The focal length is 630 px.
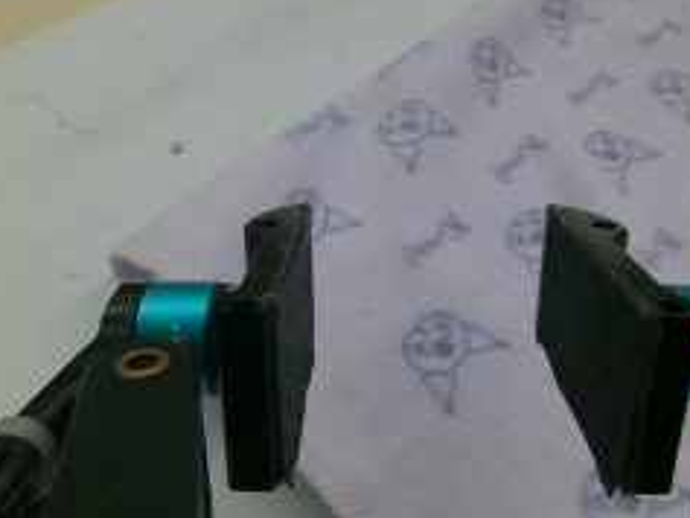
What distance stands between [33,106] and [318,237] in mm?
124

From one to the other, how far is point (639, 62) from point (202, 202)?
0.195 metres

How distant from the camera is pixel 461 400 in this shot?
18.0 centimetres

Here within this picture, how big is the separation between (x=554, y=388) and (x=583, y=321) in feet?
0.331

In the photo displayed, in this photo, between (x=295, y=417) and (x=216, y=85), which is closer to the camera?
(x=295, y=417)

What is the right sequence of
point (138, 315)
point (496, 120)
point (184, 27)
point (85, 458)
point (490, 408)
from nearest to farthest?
point (85, 458) → point (138, 315) → point (490, 408) → point (496, 120) → point (184, 27)

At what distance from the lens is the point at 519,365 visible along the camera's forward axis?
186mm

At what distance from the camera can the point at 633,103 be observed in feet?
0.823

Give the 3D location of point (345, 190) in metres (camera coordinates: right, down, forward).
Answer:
(0.000, -0.024, 0.217)

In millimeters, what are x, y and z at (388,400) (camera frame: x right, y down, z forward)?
(12, 39, 179)

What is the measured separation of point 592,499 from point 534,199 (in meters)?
0.100

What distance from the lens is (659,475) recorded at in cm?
7.5

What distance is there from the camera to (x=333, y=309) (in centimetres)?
19.5

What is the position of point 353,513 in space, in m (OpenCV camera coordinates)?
(0.002, 0.064, 0.163)

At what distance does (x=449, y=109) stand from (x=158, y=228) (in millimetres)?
119

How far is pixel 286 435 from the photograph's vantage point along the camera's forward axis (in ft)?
0.265

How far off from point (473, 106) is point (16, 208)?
16.8 cm

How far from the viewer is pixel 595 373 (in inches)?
3.37

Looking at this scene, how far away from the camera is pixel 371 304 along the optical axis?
0.196m

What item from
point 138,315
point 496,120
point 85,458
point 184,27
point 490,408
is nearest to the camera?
point 85,458

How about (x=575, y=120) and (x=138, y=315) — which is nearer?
(x=138, y=315)

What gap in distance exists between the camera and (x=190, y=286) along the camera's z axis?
0.279ft
